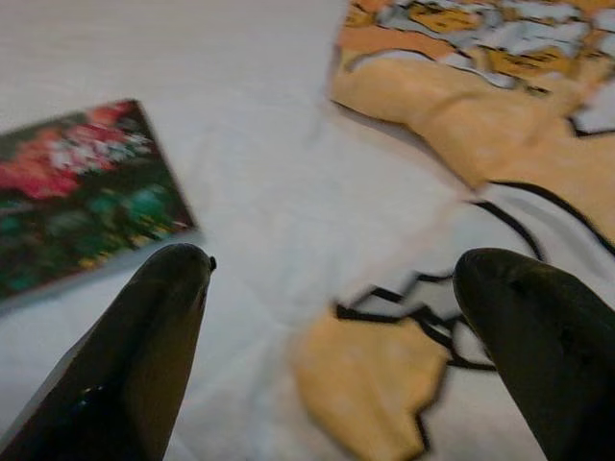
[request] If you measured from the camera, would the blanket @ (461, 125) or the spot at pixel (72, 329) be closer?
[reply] the spot at pixel (72, 329)
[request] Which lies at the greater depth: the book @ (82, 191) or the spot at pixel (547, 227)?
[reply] the book @ (82, 191)
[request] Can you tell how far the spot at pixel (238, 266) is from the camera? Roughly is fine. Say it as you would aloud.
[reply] eleven inches
